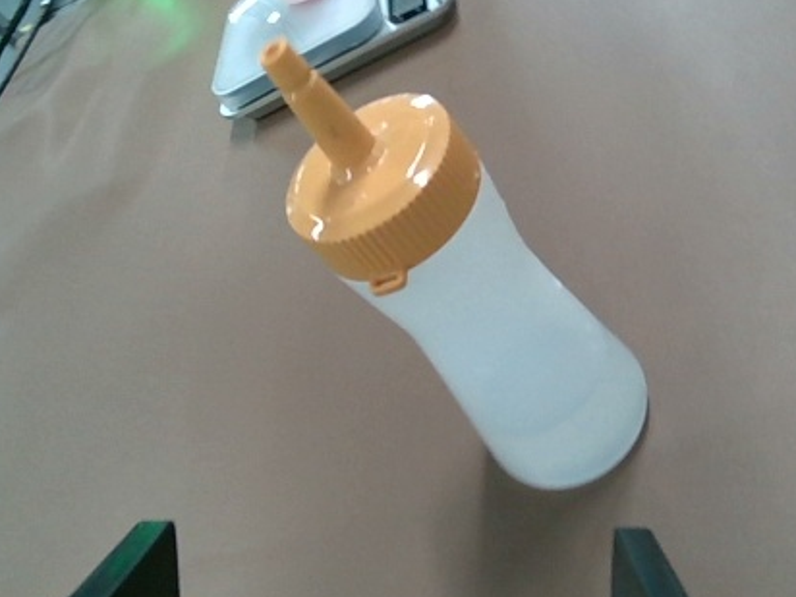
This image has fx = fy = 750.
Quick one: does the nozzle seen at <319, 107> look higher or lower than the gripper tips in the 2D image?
higher

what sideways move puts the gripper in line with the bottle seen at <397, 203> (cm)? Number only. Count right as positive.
-0.2

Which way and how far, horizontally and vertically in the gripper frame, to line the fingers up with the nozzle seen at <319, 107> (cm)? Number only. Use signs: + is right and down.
-2.2, -9.7

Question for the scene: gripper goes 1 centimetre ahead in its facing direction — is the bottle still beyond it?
yes

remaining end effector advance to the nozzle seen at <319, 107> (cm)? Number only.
3.6

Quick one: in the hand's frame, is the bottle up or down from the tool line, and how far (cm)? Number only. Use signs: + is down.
-7.3

